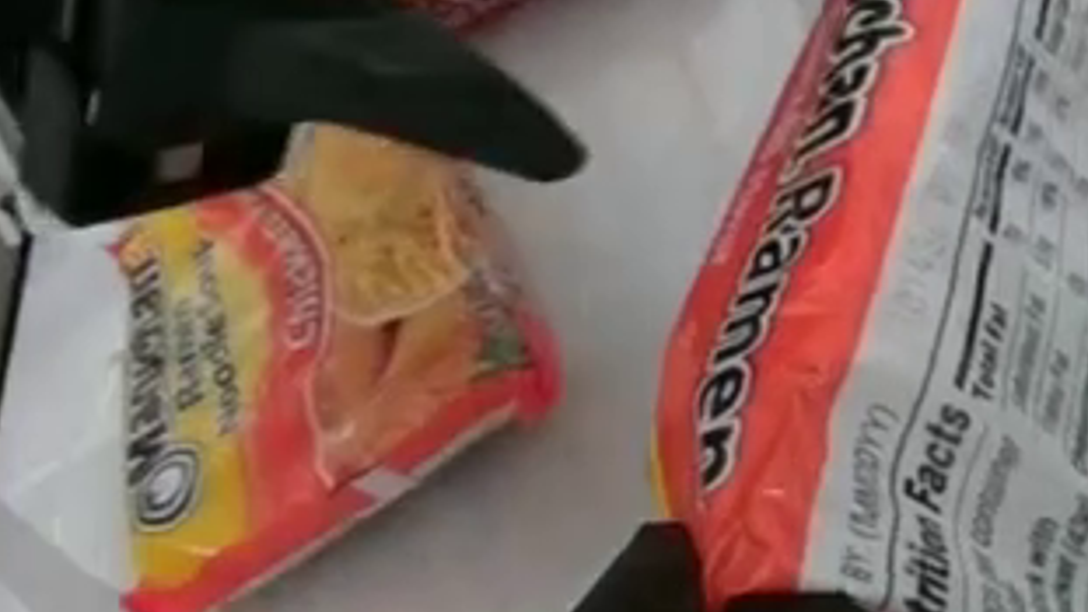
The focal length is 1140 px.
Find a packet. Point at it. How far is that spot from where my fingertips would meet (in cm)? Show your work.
Where the fingertips would meet: pixel (681, 563), depth ≈ 10.9 cm
Packet: pixel (337, 351), depth ≈ 26.2 cm
Ahead = object depth − fingertip depth = 26.2 − 10.9 = 15.3 cm
Right of the fingertips ≈ -6.5 cm
Down from the fingertips ≈ -2.3 cm
Straight-line distance = √(ahead² + right² + down²) = √(15.3² + (-6.5)² + (-2.3)²) = 16.8 cm
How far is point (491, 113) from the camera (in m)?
0.18
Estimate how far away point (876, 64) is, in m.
0.12
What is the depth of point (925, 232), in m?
0.11
